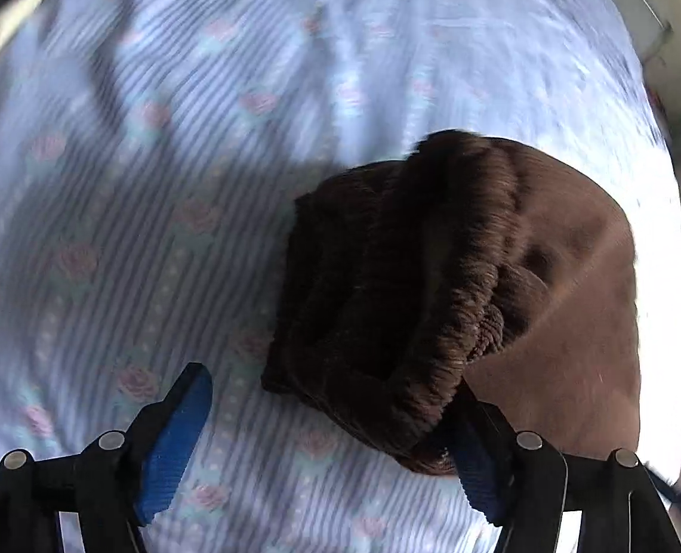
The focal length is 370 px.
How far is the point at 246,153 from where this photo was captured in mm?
193

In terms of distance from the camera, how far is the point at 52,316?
0.452 feet

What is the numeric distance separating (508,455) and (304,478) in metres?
0.141

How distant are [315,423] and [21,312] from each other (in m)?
0.166

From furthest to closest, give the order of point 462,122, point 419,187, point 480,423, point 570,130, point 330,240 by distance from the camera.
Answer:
point 570,130 → point 462,122 → point 330,240 → point 419,187 → point 480,423

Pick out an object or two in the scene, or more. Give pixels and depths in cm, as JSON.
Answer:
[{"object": "brown ribbed pants", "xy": [449, 287], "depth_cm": 9.9}]

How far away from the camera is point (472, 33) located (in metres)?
0.318

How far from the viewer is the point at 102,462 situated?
0.059 metres

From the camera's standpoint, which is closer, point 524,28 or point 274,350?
point 274,350

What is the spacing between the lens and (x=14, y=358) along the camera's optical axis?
126mm

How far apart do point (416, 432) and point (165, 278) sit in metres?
0.135

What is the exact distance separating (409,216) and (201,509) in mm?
172

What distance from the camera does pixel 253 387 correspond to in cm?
17.5

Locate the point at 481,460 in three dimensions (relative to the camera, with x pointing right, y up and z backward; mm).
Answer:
(34, -43, -74)

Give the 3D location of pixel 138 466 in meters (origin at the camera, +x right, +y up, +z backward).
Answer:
(-0.043, -0.041, -0.063)

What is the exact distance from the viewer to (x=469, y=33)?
315mm

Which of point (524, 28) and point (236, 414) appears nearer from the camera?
point (236, 414)

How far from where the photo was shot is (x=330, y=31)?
0.775 ft
